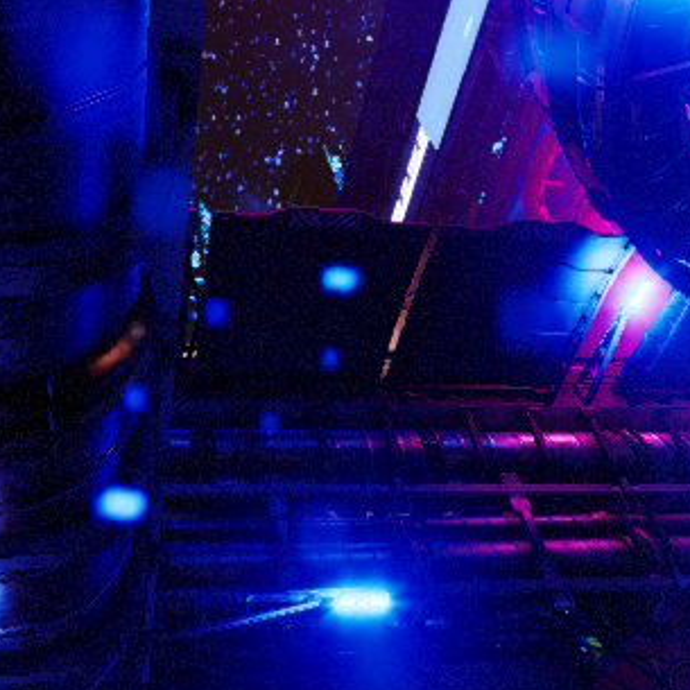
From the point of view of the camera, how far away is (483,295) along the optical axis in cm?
1543

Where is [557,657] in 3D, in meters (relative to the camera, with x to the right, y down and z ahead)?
(8.50, 12.90, 30.66)

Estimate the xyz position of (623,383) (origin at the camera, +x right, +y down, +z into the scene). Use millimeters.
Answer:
(6379, 968, 18064)

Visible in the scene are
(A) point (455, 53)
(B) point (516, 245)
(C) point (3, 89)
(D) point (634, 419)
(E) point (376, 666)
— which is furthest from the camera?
(A) point (455, 53)

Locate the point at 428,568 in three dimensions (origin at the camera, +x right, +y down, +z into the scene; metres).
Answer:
(1.45, 4.13, 13.41)

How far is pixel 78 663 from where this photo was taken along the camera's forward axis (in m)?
4.82

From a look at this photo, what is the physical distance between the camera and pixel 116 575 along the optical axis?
201 inches

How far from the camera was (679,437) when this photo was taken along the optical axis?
702 inches

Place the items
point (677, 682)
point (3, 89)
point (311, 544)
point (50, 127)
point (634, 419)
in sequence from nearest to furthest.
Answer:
point (3, 89), point (50, 127), point (311, 544), point (634, 419), point (677, 682)

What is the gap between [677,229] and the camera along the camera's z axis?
1240 cm

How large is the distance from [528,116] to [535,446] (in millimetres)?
20533

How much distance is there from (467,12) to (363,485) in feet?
89.0

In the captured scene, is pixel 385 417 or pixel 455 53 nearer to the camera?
pixel 385 417

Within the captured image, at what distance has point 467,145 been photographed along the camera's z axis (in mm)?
37130

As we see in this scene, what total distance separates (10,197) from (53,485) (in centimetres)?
182

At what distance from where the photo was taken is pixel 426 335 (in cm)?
1586

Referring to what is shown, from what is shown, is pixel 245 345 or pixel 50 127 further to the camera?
pixel 245 345

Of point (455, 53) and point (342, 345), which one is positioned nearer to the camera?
point (342, 345)

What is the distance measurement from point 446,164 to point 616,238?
24.2m

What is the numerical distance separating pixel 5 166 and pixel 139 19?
799 mm

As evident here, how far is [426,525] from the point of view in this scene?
14.1 metres

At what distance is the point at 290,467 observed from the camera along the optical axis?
14.9 m

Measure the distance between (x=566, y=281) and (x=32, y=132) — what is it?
14.2 m
